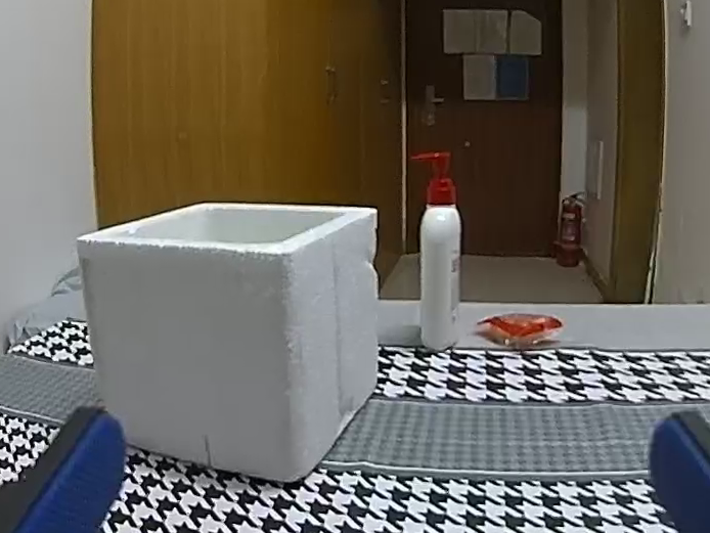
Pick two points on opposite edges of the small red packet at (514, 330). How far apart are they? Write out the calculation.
True size ~ 8.8 cm
Opposite edges: (479, 330), (558, 330)
Apparent size = 558 - 479 = 79 px
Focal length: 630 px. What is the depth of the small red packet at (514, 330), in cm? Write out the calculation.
Distance from the camera = focal length * true size / apparent size = 630 * 8.8 / 79 = 70.2 cm
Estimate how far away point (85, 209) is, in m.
1.774
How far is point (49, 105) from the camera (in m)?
1.557
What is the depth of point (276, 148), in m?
1.794
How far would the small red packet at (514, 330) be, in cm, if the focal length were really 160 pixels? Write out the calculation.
Distance from the camera = focal length * true size / apparent size = 160 * 8.8 / 79 = 17.8 cm
